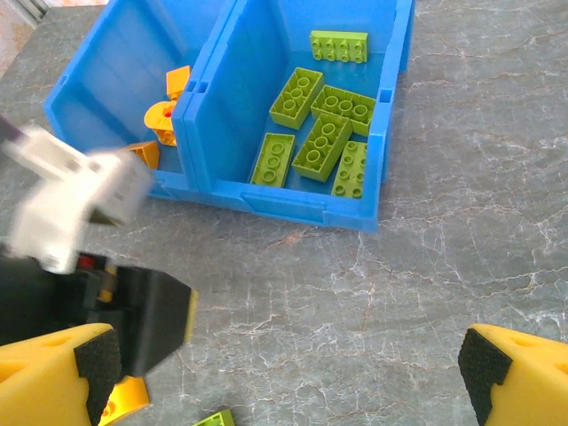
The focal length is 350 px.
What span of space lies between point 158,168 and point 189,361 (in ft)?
0.694

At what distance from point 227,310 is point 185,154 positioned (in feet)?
0.465

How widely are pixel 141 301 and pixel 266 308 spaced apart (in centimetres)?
13.3

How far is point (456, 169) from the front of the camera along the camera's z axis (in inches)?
12.51

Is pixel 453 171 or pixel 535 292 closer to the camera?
pixel 535 292

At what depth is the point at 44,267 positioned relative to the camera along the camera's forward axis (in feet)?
0.570

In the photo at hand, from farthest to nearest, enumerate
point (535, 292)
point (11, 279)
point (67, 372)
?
point (535, 292) > point (11, 279) > point (67, 372)

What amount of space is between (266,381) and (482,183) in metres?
0.252

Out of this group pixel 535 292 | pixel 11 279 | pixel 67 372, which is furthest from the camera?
pixel 535 292

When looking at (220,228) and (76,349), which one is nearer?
(76,349)

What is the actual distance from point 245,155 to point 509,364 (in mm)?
301

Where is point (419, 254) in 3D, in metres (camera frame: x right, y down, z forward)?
(0.112, 0.038, 0.295)

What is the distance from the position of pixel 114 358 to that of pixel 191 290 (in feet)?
0.445

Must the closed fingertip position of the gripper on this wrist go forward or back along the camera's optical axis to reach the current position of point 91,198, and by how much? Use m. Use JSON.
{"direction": "forward", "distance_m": 0.085}

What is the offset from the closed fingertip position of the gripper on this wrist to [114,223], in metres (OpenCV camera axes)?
(-0.099, -0.028, 0.103)

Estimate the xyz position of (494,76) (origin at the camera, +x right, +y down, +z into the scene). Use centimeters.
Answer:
(21.0, -13.5, 34.8)

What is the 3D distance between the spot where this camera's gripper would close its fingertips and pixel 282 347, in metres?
0.211

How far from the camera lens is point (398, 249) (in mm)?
300

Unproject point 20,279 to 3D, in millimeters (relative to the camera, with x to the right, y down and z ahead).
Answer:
(-124, 32, 160)

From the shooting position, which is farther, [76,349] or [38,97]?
[38,97]

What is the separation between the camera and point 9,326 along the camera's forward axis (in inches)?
5.92

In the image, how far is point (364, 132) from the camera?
1.103 feet

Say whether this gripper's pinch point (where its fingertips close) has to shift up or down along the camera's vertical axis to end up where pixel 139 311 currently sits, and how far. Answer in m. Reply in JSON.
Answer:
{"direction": "down", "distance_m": 0.022}

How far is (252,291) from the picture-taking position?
1.032 ft

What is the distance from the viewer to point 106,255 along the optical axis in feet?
1.204

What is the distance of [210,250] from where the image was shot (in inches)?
13.41

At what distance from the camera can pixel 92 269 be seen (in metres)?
0.186
